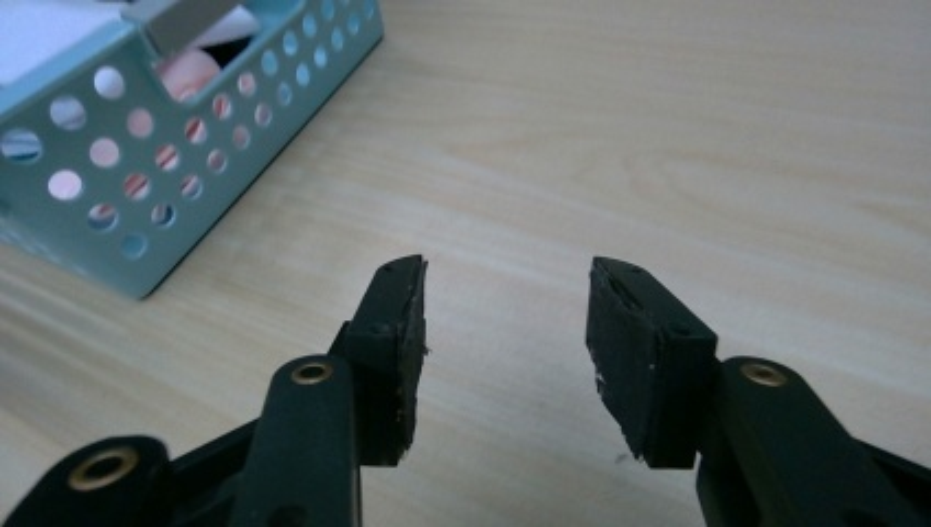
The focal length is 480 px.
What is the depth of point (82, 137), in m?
0.142
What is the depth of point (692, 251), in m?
0.167
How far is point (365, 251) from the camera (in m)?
0.185
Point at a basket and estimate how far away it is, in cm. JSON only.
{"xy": [121, 189], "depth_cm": 15.9}
